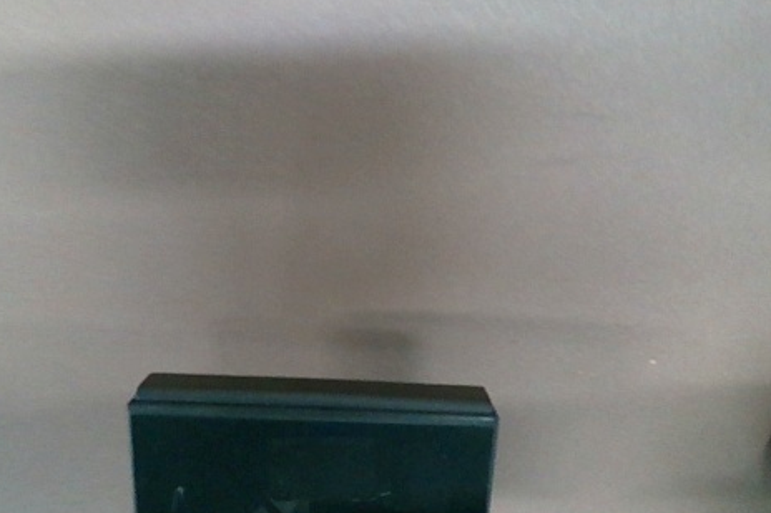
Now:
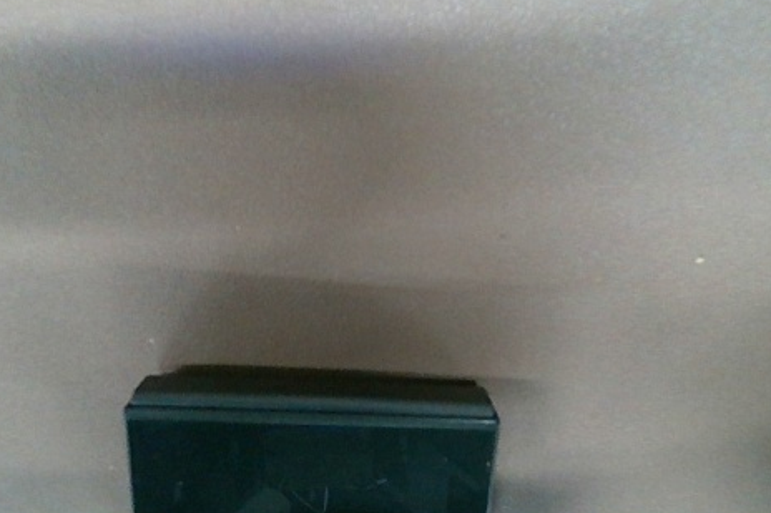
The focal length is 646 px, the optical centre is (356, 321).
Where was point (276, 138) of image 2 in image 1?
[361, 271]
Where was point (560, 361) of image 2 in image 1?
[554, 425]
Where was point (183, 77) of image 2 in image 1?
[300, 230]
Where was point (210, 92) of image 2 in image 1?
[318, 240]
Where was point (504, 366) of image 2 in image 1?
[513, 426]
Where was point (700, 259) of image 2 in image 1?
[654, 361]
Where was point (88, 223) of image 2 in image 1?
[226, 320]
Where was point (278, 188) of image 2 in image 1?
[360, 303]
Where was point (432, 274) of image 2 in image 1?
[464, 363]
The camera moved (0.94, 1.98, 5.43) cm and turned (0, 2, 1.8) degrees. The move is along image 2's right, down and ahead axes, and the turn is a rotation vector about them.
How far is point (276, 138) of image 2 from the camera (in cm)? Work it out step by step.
In image 1: (361, 271)
Lens distortion: small
Corrected for the turn = (361, 271) rotated by (0, -2, -1.8) degrees = (337, 271)
Parallax in y = 271 − 138 = 133 px
Pixels from centre = 271 − 321 = -50 px
Depth = (focal length × move down − pixels from centre × move ahead) / parallax = (646 × 1.98 − (-50) × 5.43) / 133 = (1279.08 − (-271.5)) / 133 = 1550.58 / 133 = 11.7 cm
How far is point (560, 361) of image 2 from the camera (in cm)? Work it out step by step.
In image 1: (554, 425)
Lens distortion: small
Corrected for the turn = (554, 425) rotated by (0, -2, -1.8) degrees = (533, 418)
Parallax in y = 418 − 361 = 57 px
Pixels from centre = 418 − 321 = 97 px
Depth = (focal length × move down − pixels from centre × move ahead) / parallax = (646 × 1.98 − 97 × 5.43) / 57 = (1279.08 − 526.71) / 57 = 752.37 / 57 = 13.2 cm
